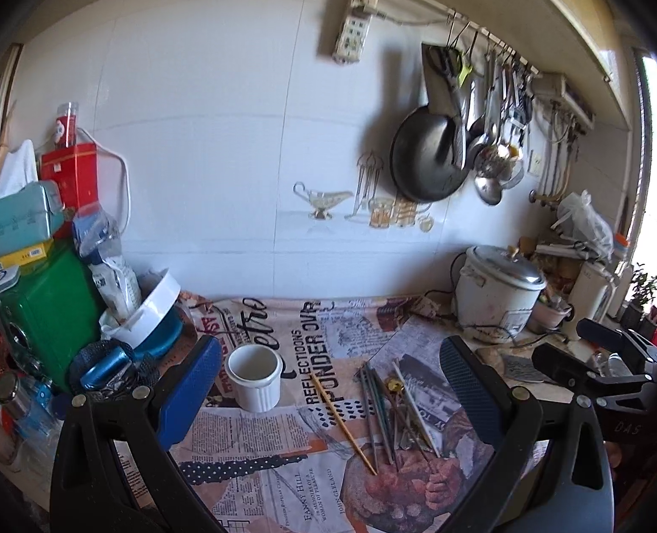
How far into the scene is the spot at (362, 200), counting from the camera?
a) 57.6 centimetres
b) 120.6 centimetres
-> a)
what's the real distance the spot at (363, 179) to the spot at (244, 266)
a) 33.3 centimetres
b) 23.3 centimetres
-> a)
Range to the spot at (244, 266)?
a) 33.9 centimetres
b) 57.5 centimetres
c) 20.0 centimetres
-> b)
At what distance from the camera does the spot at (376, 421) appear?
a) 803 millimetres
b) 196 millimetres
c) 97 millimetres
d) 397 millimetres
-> d)
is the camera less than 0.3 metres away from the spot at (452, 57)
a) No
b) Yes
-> a)
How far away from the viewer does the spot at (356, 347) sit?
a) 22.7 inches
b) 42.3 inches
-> a)
